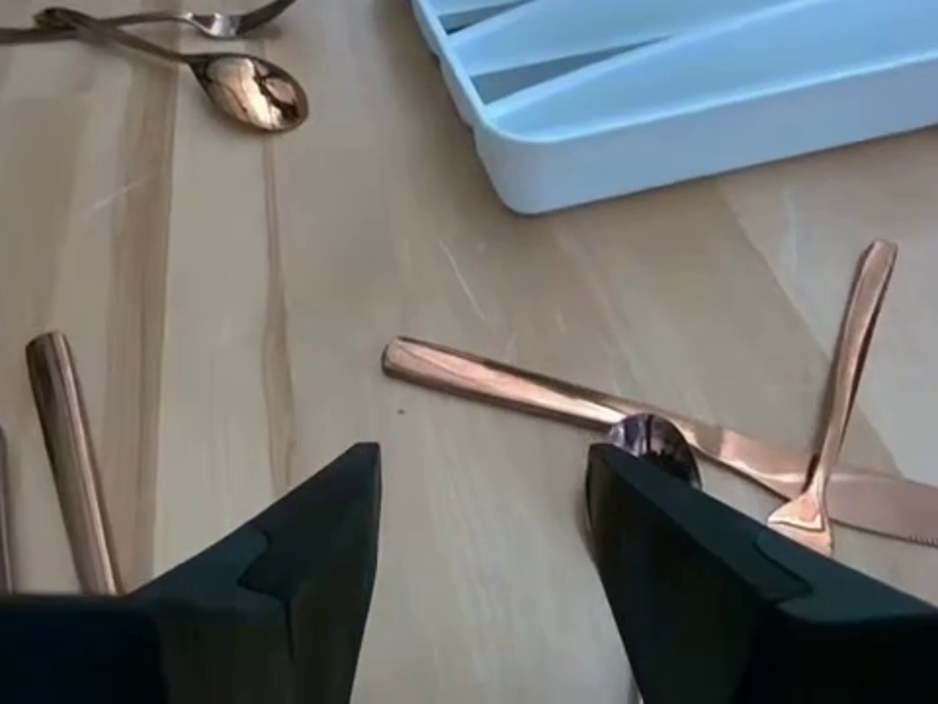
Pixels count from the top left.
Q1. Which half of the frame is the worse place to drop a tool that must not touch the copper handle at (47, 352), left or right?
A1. Left.

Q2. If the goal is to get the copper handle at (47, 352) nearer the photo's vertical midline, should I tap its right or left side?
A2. Left.

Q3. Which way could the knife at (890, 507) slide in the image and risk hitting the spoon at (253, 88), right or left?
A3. Left.

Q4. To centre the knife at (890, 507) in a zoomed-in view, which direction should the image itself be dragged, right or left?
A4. Left.

